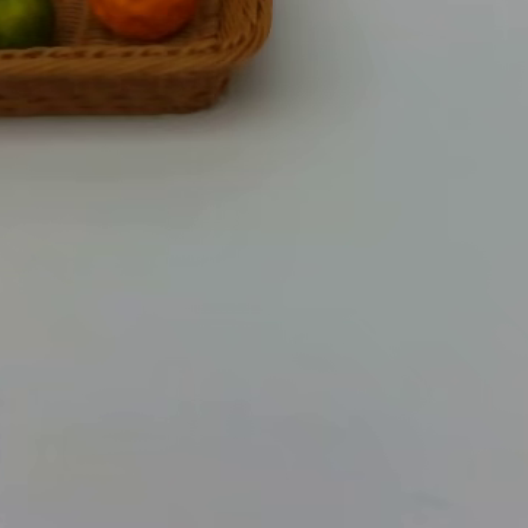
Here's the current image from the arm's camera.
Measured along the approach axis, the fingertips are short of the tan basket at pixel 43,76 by 0.367 m.
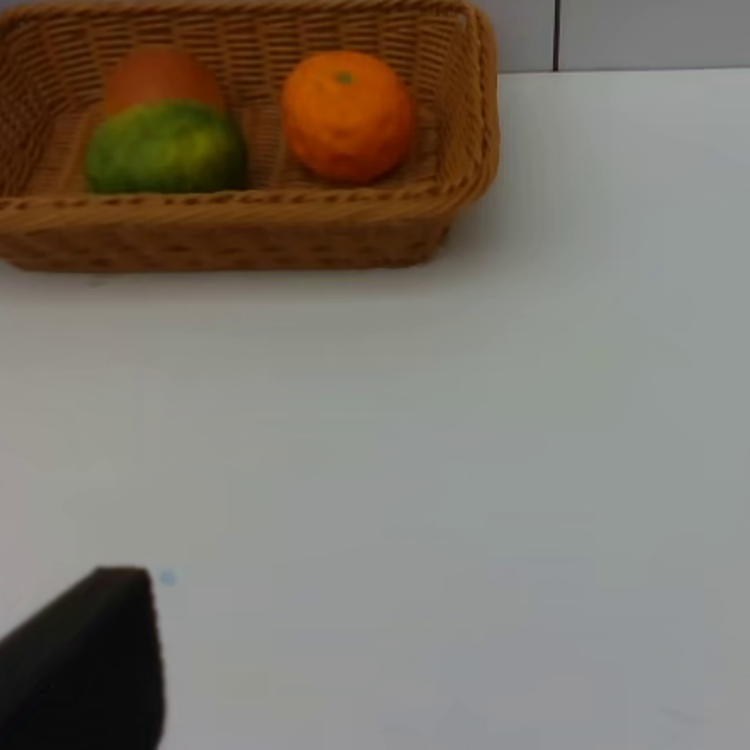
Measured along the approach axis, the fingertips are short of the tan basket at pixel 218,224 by 0.368 m.
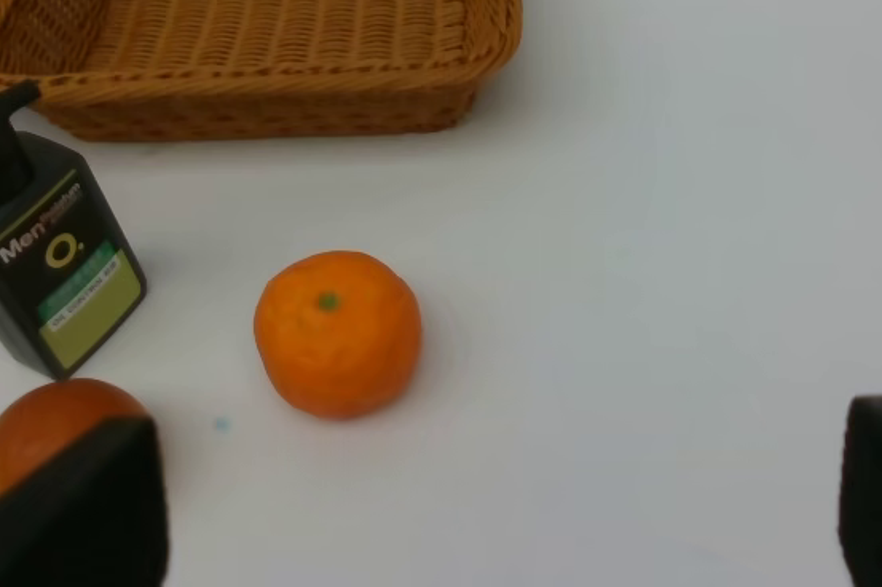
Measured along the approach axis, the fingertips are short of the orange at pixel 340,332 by 0.242 m.
